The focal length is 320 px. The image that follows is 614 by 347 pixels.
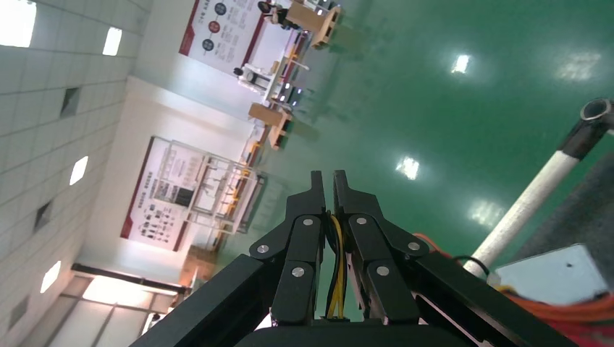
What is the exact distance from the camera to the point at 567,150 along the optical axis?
1.429ft

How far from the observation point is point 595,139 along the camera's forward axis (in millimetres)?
420

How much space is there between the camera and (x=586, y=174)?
1.538 ft

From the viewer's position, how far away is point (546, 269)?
0.470 m

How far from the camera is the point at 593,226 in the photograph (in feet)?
1.450

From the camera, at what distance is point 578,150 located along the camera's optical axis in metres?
0.429

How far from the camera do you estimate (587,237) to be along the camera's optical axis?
444 mm

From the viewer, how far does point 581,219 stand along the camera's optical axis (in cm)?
45.6

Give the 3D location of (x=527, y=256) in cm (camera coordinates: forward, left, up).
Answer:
(50.6, -35.7, -12.8)

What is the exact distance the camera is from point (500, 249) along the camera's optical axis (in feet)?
1.614
